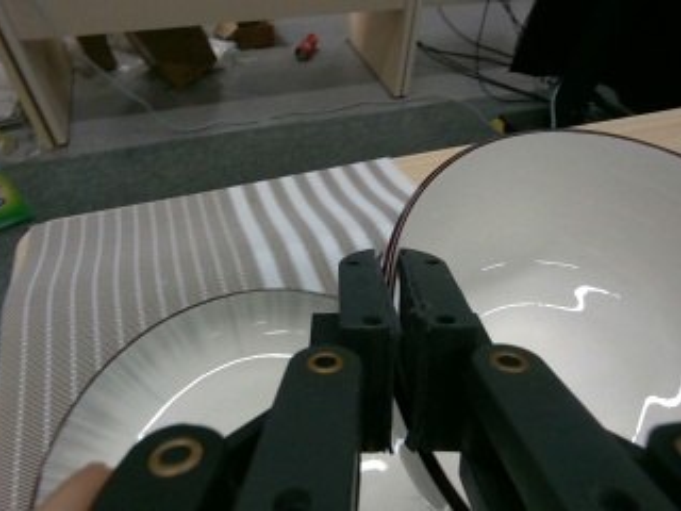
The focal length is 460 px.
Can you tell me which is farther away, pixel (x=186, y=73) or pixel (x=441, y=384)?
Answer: pixel (x=186, y=73)
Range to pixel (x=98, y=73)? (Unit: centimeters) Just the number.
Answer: 179
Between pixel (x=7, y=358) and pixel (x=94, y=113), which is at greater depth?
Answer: pixel (x=94, y=113)
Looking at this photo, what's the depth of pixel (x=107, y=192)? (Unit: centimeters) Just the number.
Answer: 135
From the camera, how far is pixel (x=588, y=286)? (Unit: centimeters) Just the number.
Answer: 15
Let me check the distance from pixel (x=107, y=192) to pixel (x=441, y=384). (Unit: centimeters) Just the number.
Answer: 147
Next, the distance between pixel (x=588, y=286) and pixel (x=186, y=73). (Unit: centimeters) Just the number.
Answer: 184
